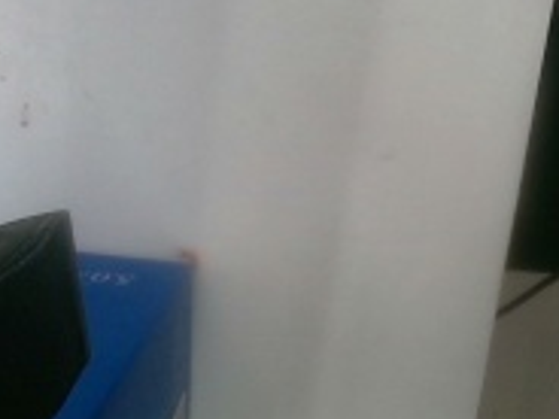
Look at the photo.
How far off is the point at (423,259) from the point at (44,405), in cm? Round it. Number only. 24
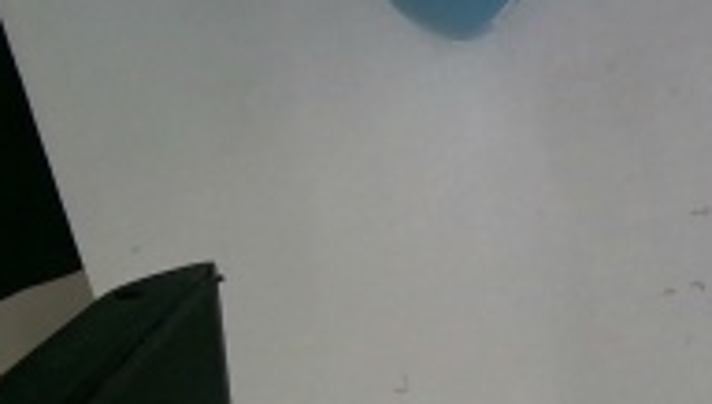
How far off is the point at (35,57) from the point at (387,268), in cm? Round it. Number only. 14
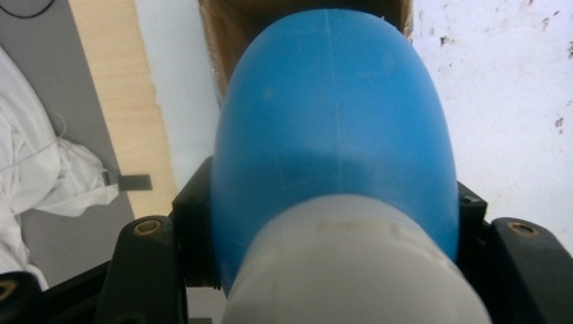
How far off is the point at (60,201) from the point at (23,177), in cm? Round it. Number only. 14
